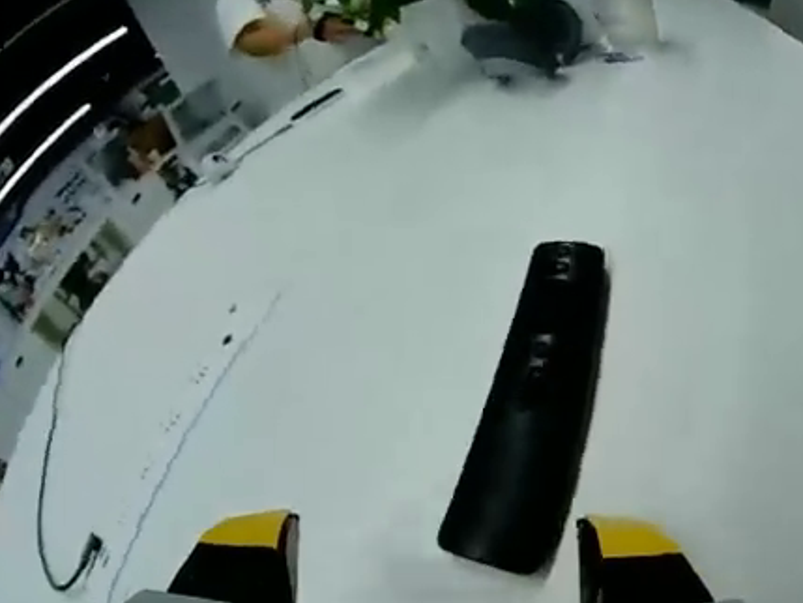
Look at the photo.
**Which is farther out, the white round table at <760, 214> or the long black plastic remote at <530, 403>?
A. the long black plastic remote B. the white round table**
B. the white round table

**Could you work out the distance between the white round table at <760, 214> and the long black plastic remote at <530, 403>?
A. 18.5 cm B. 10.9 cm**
A. 18.5 cm

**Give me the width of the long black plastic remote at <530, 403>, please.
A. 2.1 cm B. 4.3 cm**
B. 4.3 cm

